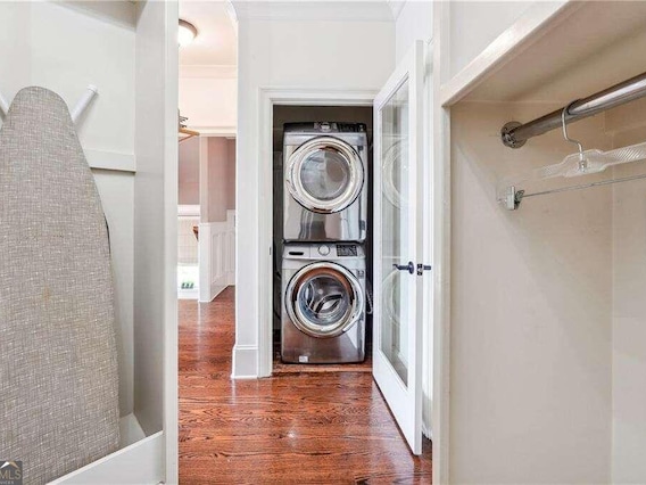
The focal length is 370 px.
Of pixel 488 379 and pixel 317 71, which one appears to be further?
pixel 317 71

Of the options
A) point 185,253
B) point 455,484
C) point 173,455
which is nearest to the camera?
point 455,484

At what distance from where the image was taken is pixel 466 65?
789mm

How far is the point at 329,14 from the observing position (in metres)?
2.49

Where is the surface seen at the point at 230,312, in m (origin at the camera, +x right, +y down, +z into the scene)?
(-1.05, 0.79, 4.12)

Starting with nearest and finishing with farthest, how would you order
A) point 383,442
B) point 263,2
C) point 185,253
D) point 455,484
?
point 455,484 → point 383,442 → point 263,2 → point 185,253

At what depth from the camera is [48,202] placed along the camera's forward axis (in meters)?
1.06

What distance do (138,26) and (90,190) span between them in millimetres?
668

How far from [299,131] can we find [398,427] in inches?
79.5

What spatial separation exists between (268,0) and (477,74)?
7.37ft

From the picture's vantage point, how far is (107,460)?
1.03 metres

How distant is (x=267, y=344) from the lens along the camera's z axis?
8.33 feet

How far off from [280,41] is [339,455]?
8.17 ft

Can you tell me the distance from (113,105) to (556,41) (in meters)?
1.38

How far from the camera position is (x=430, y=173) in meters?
1.72

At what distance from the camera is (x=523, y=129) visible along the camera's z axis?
82cm

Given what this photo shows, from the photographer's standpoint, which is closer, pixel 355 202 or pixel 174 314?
pixel 174 314

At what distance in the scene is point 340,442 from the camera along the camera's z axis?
1726 millimetres

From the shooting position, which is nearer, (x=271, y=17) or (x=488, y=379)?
(x=488, y=379)

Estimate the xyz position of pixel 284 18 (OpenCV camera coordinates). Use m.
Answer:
(-0.26, -1.52, 2.48)

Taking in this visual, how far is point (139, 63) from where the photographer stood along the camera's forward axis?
1.34 m

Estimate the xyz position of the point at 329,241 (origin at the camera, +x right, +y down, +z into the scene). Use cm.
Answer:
(4, 0, 273)

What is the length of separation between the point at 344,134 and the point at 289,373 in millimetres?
1774
